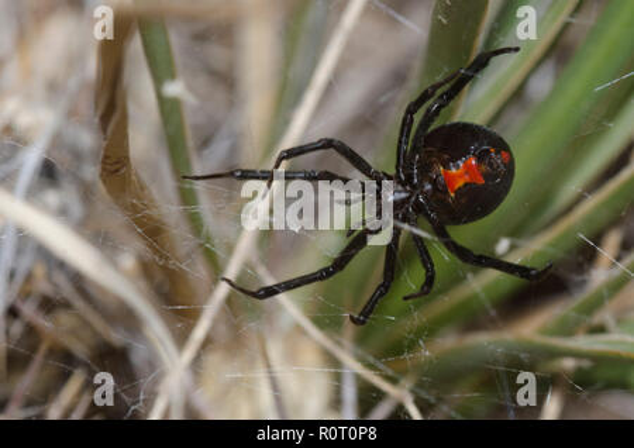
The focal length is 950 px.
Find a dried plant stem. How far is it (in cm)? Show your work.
Pixel: (340, 351)
Endpoints: (255, 269), (420, 419)
Size in pixels = sqrt((420 - 255)^2 + (419 - 269)^2) = 223 px
Real size ≈ 2.4 cm
Depth = focal length * real size / size in pixels = 950 * 2.4 / 223 = 10.2 cm
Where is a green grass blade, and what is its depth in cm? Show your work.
Pixel: (172, 123)
Endpoints: (150, 19), (214, 269)
Size in pixels = sqrt((214 - 150)^2 + (269 - 19)^2) = 258 px
Real size ≈ 2.7 cm
Depth = focal length * real size / size in pixels = 950 * 2.7 / 258 = 9.9 cm
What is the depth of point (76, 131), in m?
0.12
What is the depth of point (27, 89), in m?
0.12
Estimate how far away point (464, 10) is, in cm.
8.8
